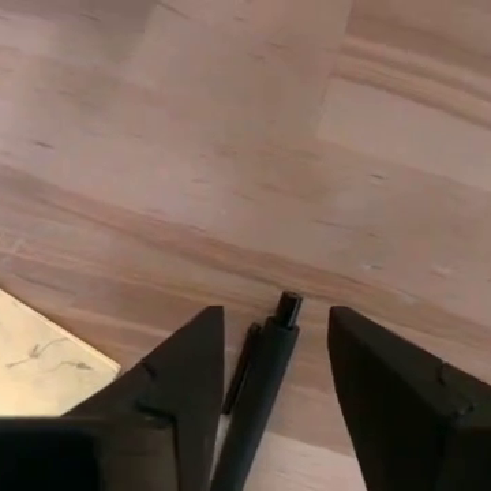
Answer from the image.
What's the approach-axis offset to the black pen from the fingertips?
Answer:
Roughly 11 mm
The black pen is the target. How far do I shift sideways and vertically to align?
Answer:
Left by 7 mm / down by 26 mm
